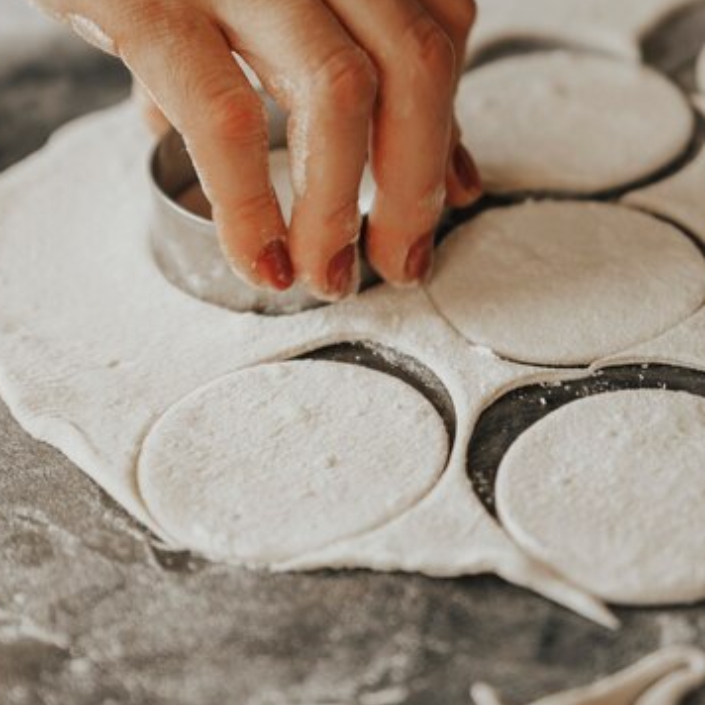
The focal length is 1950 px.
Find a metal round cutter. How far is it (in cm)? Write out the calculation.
Position in the image: (201, 236)
Opposite edges: (159, 141), (264, 313)
Size in the image = √((264 − 159)² + (313 − 141)²) = 202 px
Physical size ≈ 4.9 cm
Distance from the camera = focal length × physical size / size in the image = 1950 × 4.9 / 202 = 47.3 cm
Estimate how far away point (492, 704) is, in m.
0.381
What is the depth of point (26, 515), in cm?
42.8
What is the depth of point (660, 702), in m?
0.378
